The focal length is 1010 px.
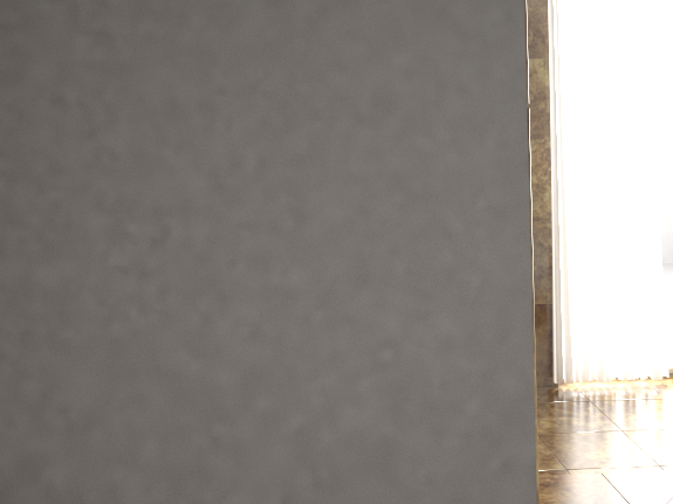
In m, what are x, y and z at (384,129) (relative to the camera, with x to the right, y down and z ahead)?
(0.03, -0.07, 0.59)

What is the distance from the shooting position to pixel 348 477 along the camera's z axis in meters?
0.62

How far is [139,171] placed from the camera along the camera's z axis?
579 millimetres

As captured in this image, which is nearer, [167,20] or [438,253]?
[167,20]

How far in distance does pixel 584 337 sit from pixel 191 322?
166 inches

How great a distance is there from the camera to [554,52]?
174 inches

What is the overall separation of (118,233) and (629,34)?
4251mm

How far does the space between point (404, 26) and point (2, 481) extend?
34 cm

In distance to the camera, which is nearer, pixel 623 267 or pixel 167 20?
pixel 167 20

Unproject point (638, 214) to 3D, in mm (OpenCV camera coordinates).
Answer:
(1321, -174, 4596)

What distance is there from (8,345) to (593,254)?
4234 millimetres

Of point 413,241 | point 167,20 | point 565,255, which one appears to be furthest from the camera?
point 565,255

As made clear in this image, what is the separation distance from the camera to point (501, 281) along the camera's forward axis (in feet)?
2.02

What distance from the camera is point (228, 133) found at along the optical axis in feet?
1.90

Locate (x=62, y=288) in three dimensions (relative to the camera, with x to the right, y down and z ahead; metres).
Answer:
(-0.15, 0.02, 0.59)

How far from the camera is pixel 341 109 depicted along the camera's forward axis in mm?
584

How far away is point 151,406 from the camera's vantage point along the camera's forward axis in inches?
23.8

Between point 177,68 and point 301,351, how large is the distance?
18 centimetres

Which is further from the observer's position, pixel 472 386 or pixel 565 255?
pixel 565 255

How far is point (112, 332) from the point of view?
1.95 feet

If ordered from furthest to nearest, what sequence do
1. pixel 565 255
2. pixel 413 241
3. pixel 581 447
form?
1. pixel 565 255
2. pixel 581 447
3. pixel 413 241

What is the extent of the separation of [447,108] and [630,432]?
12.6 ft

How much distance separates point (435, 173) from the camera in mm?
598
